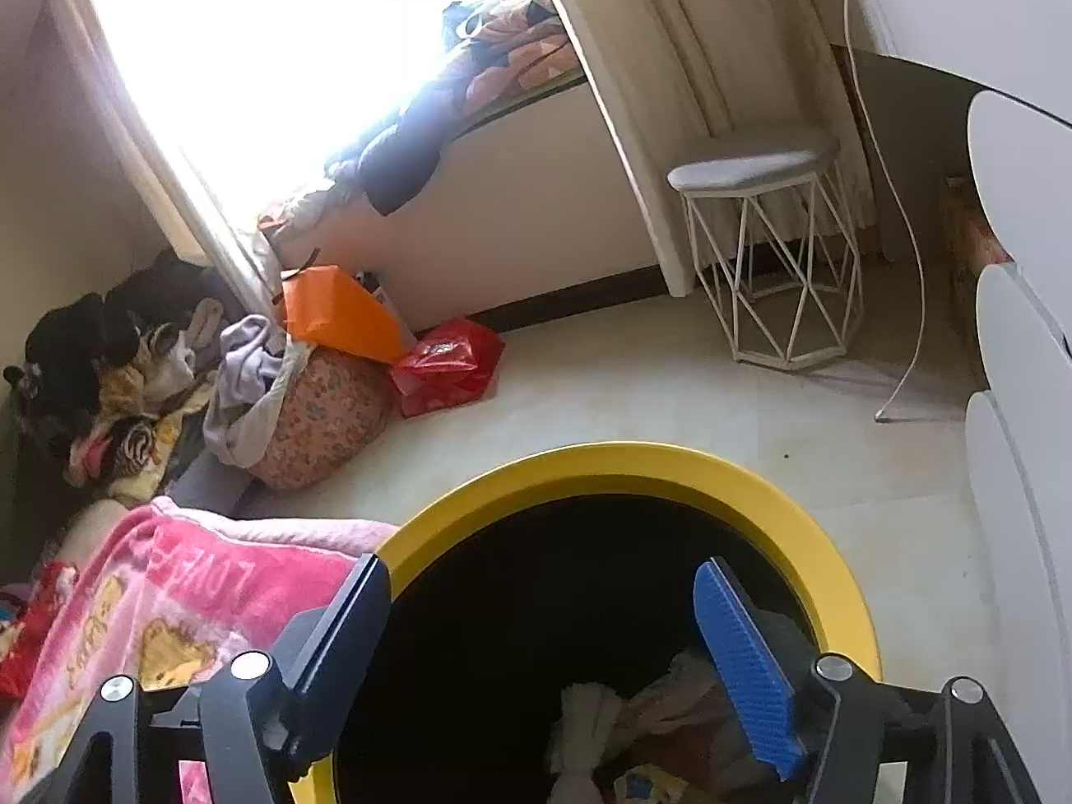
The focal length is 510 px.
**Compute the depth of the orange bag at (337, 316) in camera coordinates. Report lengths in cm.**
140 centimeters.

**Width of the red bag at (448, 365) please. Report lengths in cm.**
35 centimeters.

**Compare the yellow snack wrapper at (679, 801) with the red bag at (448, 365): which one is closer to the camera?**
The yellow snack wrapper.

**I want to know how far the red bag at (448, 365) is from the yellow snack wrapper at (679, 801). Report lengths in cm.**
131 centimeters.

